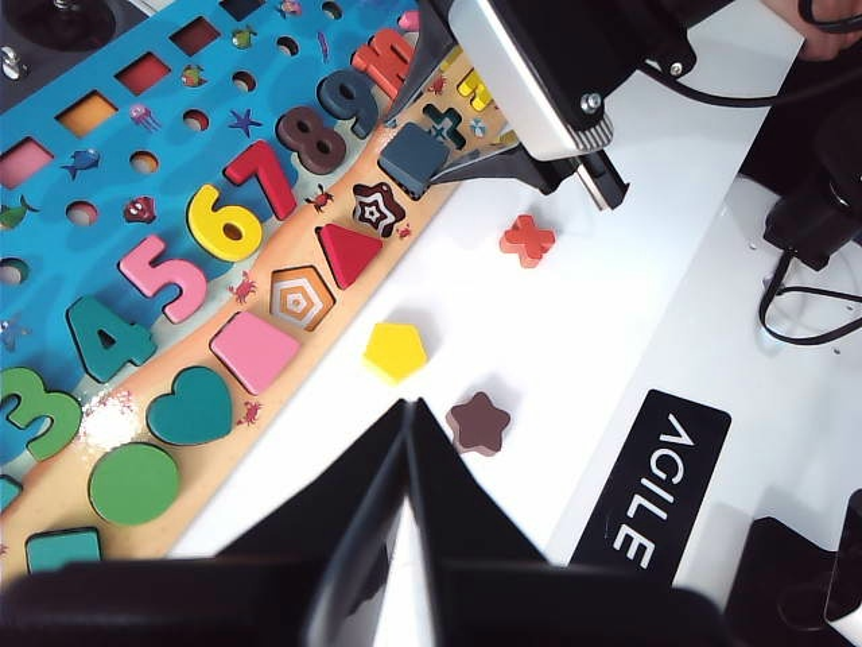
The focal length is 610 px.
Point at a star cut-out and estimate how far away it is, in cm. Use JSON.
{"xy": [477, 423], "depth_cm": 38.9}
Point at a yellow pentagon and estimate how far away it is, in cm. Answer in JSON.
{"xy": [396, 356], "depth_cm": 39.2}
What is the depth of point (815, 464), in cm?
52.3
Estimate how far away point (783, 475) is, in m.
0.509
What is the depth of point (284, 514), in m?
0.074
